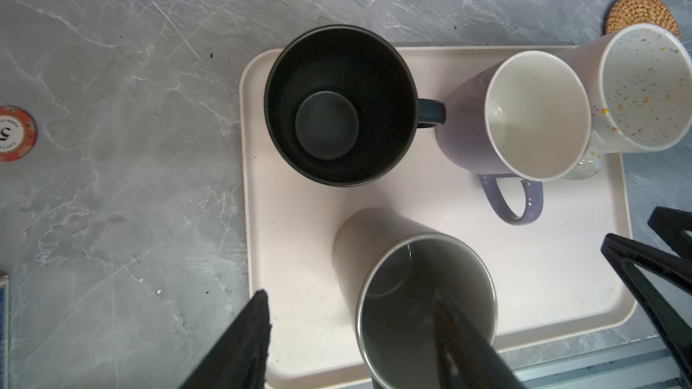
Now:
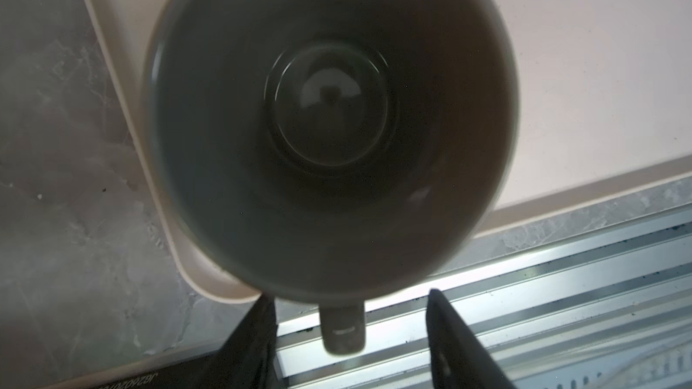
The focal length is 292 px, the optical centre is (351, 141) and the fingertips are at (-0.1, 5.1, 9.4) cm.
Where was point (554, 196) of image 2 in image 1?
[509, 335]
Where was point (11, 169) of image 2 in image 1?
[145, 268]
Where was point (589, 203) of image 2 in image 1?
[533, 343]
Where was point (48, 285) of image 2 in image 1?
[139, 365]
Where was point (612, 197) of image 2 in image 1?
[545, 341]
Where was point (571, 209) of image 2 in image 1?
[521, 347]
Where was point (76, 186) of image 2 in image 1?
[187, 287]
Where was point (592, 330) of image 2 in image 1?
out of view
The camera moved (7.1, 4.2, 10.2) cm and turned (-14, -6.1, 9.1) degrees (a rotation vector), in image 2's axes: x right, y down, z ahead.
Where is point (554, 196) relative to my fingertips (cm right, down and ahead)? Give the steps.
In image 1: (509, 335)
Lens distortion: small, but non-square pixels can throw off triangulation
Depth ≈ 19.1 cm
Right of the camera ≈ 13.4 cm
Down from the camera ≈ 3.4 cm
Offset = (right, down, depth) − fingertips = (13.4, 3.4, 19.1) − (-0.1, 5.1, 9.4) = (13.5, -1.7, 9.7) cm
Between the fingers? no
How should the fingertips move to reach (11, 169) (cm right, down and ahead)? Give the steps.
In image 1: (145, 268)
Lens distortion: small
Corrected for the turn = (145, 268) rotated by (14, 6.1, -9.1) degrees = (216, 209)
Shift in x = 216 − 11 = 205 px
Pixels from centre = 216 − 351 = -135 px
Depth = (focal length × move right − pixels from centre × move ahead) / shift = (292 × 7.1 − (-135) × 10.2) / 205 = (2073.2 − (-1377)) / 205 = 3450.2 / 205 = 16.8 cm
Right of the camera ≈ -19.7 cm
Down from the camera ≈ 1.5 cm
Offset = (right, down, depth) − fingertips = (-19.7, 1.5, 16.8) − (-0.1, 5.1, 9.4) = (-19.6, -3.6, 7.4) cm
Between the fingers? no
